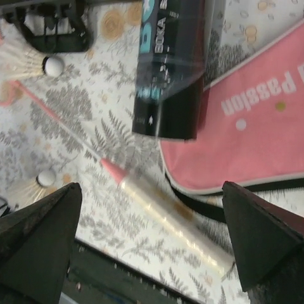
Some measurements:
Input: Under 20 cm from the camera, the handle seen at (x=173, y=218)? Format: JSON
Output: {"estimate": false}
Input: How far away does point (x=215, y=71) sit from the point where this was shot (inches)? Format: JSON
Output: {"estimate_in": 11.4}
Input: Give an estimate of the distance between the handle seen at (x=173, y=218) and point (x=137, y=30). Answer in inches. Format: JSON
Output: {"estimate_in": 9.1}
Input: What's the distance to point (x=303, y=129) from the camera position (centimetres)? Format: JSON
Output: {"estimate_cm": 24.0}
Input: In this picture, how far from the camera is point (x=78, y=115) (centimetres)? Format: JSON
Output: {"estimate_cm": 41.6}
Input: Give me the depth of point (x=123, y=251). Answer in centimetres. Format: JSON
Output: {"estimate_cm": 41.0}
